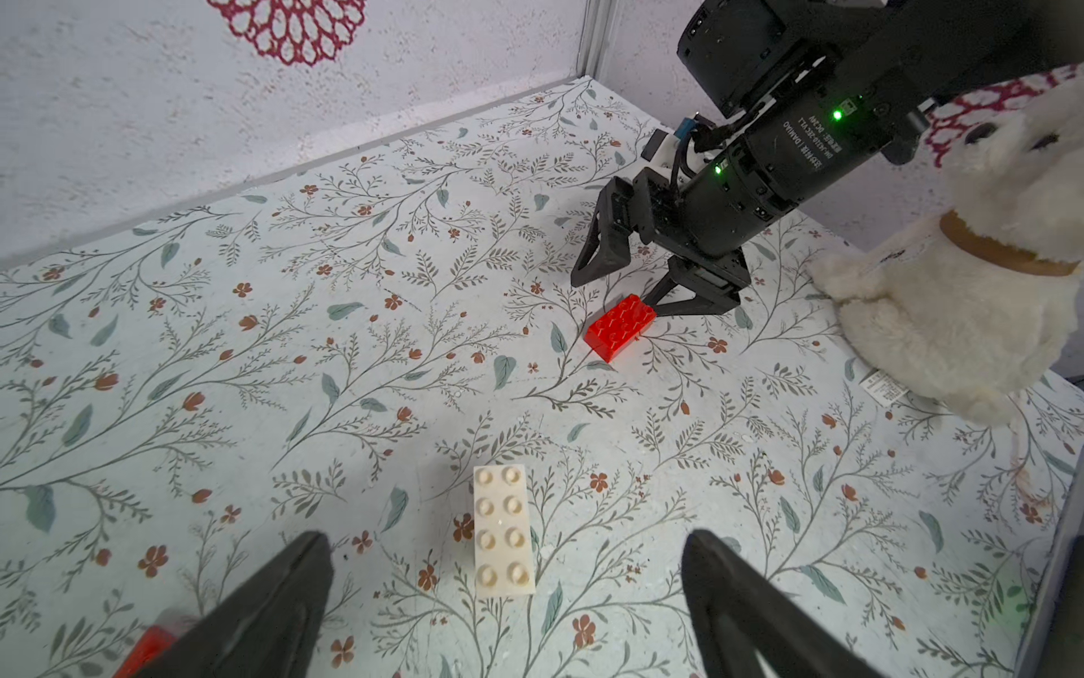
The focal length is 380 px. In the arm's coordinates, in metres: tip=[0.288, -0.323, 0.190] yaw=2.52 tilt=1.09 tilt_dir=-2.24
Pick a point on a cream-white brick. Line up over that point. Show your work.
Cream-white brick: at (505, 531)
Spot straight below the gripper: (495, 591)
Gap right in the image ≈ 0.004 m
Gap up in the image ≈ 0.027 m
Image right, in the arm's axes = (cos(yaw), sin(yaw)) = (cos(2.52), sin(2.52)) = (-0.813, 0.582)
Image up, in the arm's axes = (-sin(yaw), cos(yaw)) = (-0.582, -0.813)
Move = gap right × image right + gap up × image up = 0.004 × (-0.813, 0.582) + 0.027 × (-0.582, -0.813) = (-0.019, -0.020) m
New position = tip + move = (0.288, -0.323) + (-0.019, -0.020) = (0.269, -0.343) m
Distance to move = √((-0.019)² + (-0.020)²) = 0.028 m
Lined up already (within 0.02 m)? 0.028 ≥ 0.02, so no
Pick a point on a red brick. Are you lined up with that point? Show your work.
Red brick: at (620, 326)
Spot straight below the gripper: (495, 591)
Gap right in the image ≈ 0.108 m
Gap up in the image ≈ 0.192 m
Image right, in the arm's axes = (cos(yaw), sin(yaw)) = (cos(2.52), sin(2.52)) = (-0.813, 0.582)
Image up, in the arm's axes = (-sin(yaw), cos(yaw)) = (-0.582, -0.813)
Move = gap right × image right + gap up × image up = 0.108 × (-0.813, 0.582) + 0.192 × (-0.582, -0.813) = (-0.200, -0.093) m
New position = tip + move = (0.288, -0.323) + (-0.200, -0.093) = (0.088, -0.416) m
Distance to move = √((-0.200)² + (-0.093)²) = 0.221 m
Lined up (within 0.02 m)? 0.221 ≥ 0.02, so no
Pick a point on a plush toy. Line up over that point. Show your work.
Plush toy: at (949, 317)
Spot straight below the gripper: (495, 591)
Gap right in the image ≈ 0.380 m
Gap up in the image ≈ 0.184 m
Image right, in the arm's axes = (cos(yaw), sin(yaw)) = (cos(2.52), sin(2.52)) = (-0.813, 0.582)
Image up, in the arm's axes = (-sin(yaw), cos(yaw)) = (-0.582, -0.813)
Move = gap right × image right + gap up × image up = 0.380 × (-0.813, 0.582) + 0.184 × (-0.582, -0.813) = (-0.416, 0.072) m
New position = tip + move = (0.288, -0.323) + (-0.416, 0.072) = (-0.128, -0.251) m
Distance to move = √((-0.416)² + 0.072²) = 0.422 m
Lined up already (within 0.02 m)? 0.422 ≥ 0.02, so no
